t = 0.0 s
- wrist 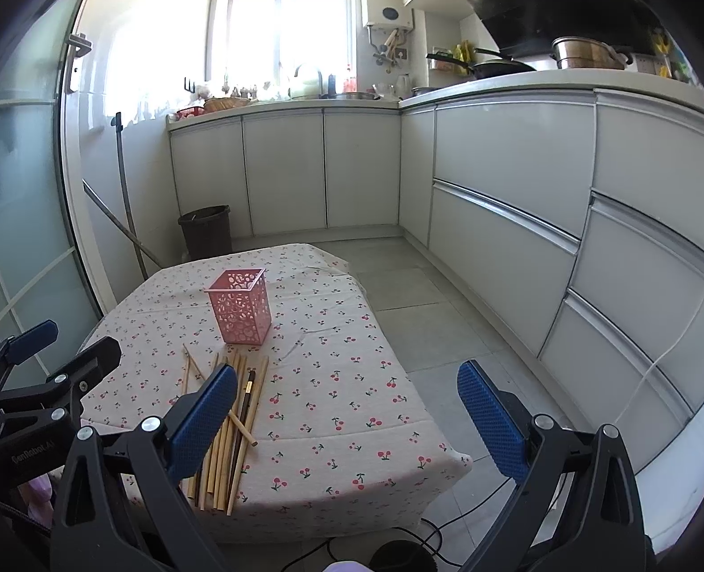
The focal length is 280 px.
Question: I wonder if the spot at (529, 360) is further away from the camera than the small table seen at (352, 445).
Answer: Yes.

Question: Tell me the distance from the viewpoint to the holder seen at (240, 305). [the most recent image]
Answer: 379 mm.

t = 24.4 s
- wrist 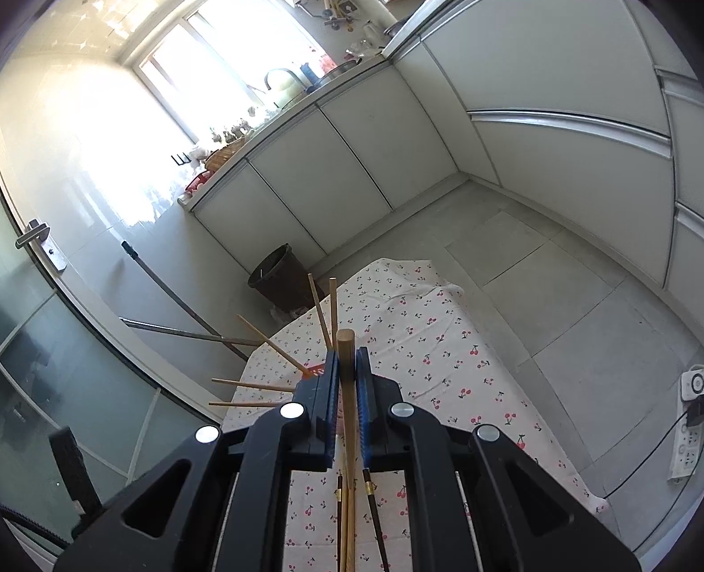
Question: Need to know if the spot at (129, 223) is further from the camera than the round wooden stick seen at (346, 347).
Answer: Yes.

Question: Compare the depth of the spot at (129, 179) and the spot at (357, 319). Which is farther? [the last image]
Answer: The spot at (129, 179).

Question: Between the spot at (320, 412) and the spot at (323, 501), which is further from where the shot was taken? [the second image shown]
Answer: The spot at (323, 501).

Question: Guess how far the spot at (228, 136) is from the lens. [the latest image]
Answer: 1505 mm.

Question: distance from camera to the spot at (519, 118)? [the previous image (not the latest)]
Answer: 512 mm.

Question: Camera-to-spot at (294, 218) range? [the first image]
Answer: 1423 mm.

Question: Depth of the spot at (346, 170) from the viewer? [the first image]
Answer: 1342 mm.

